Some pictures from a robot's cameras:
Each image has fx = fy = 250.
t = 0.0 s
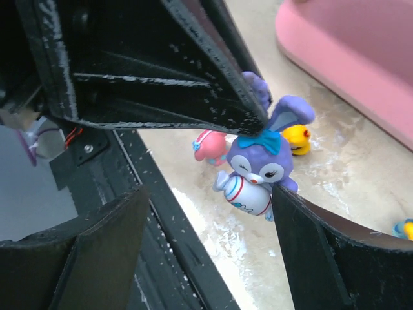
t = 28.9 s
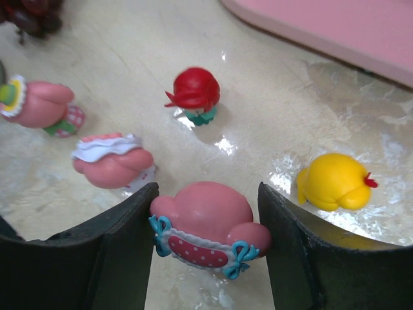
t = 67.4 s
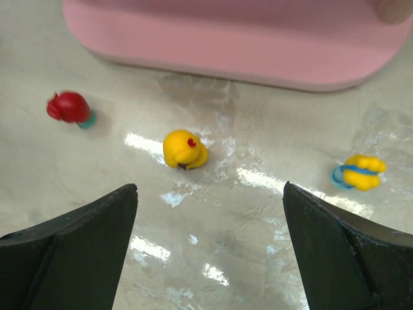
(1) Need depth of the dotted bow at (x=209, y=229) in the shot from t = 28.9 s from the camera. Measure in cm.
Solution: 10.0cm
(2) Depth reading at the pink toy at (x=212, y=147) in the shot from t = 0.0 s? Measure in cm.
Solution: 33.9cm
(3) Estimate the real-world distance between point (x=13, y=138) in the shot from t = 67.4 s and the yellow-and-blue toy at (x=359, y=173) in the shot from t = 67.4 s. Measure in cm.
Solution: 38.5cm
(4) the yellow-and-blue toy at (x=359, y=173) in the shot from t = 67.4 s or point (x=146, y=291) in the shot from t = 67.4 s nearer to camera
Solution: The yellow-and-blue toy at (x=359, y=173) in the shot from t = 67.4 s
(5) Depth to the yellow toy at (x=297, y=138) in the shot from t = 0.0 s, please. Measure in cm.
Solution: 31.0cm
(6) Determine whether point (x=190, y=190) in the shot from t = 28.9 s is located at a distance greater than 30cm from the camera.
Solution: No
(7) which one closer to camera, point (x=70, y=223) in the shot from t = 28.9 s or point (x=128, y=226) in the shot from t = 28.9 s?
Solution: Point (x=128, y=226) in the shot from t = 28.9 s
